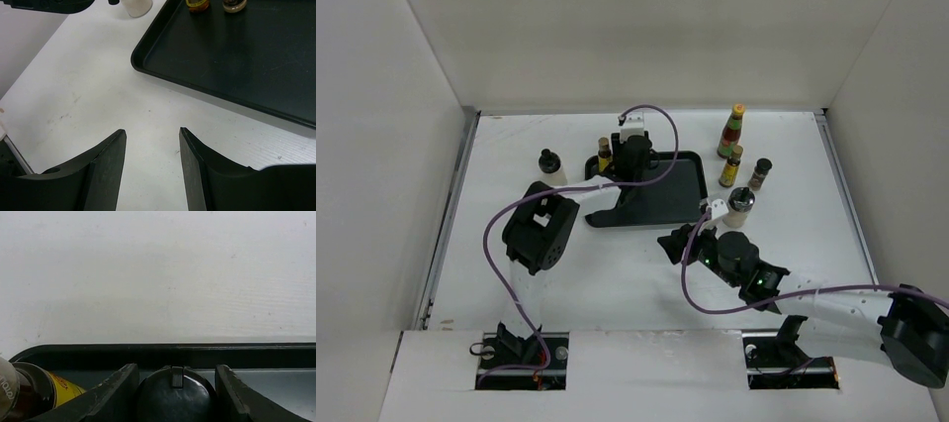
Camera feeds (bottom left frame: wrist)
<question>Is the dark-capped jar located at (177, 413) less than 0.015 metres away from the gripper tips or not?
1: No 2: Yes</question>
<answer>1</answer>
